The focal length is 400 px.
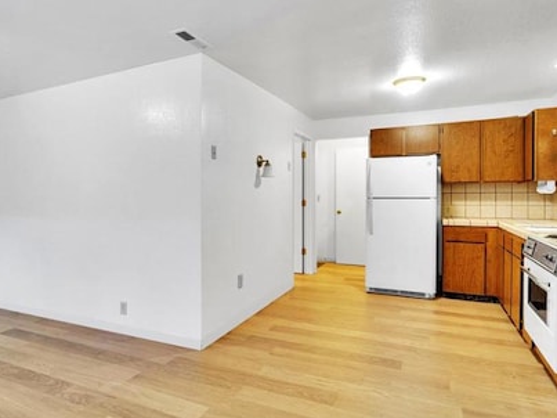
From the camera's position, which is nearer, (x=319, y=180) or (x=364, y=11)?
(x=364, y=11)

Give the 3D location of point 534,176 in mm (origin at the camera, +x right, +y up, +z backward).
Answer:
(2630, 362, -4480)

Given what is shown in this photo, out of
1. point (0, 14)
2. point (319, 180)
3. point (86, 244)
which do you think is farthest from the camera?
point (319, 180)

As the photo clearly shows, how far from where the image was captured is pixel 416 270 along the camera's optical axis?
4.80 meters

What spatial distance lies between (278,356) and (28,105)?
3.40 m

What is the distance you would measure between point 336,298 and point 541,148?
8.53 ft

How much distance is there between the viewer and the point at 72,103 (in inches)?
137

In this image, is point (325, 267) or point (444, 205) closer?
point (444, 205)

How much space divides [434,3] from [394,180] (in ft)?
8.79

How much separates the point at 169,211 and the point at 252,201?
0.98 metres

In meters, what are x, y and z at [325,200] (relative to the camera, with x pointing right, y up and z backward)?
(0.75, 0.17, -6.81)

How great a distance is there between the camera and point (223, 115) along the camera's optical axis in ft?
10.8

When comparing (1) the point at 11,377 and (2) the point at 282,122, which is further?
(2) the point at 282,122

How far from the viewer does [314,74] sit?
11.7ft

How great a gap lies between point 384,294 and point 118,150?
3.44 metres

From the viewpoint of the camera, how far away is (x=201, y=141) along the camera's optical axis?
2.96m

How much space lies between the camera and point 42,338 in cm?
320

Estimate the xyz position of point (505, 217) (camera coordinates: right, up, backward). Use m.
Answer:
(2.66, -0.08, -5.11)

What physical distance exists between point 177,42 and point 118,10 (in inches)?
21.8

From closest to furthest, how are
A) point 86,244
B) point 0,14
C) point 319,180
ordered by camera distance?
point 0,14
point 86,244
point 319,180

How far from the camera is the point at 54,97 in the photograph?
358cm

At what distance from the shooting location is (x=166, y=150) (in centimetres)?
308

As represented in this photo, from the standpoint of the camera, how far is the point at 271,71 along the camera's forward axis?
3.45m
